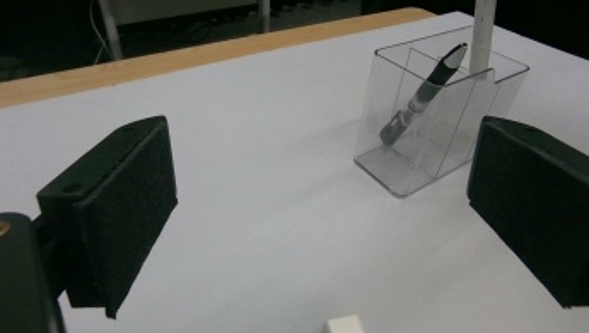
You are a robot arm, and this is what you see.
- Please verify whether the lens is less than 20 inches from the dark pen at (424, 94).
- Yes.
- Please verify whether the lens is less than 9 inches from pixel (287, 219).
- No.
- Please verify whether the lens is less than 20 inches from pixel (470, 111).
- Yes.
- Please verify whether the lens is less than 1.5 inches from pixel (524, 132).
- No.
- Please verify whether the lens is less than 6 inches from pixel (224, 105).
- No.
- Please verify whether the lens is less than 14 inches from pixel (536, 303).
- Yes.
